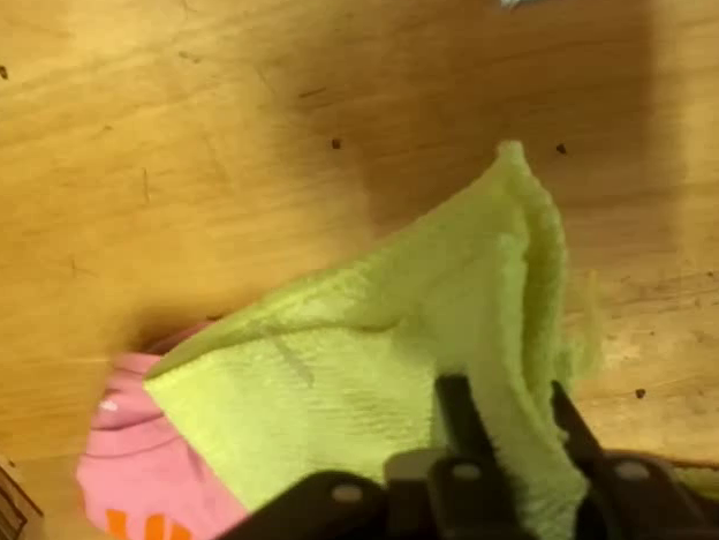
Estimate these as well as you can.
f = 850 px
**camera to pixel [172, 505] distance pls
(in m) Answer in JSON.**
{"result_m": 0.411}

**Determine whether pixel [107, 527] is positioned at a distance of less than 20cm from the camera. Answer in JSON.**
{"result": false}

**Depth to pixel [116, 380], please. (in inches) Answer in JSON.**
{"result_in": 15.7}

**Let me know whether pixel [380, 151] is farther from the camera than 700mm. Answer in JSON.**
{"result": false}

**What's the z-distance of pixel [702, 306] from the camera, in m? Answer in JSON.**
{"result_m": 0.383}

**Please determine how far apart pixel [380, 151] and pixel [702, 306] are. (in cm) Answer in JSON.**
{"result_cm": 16.2}

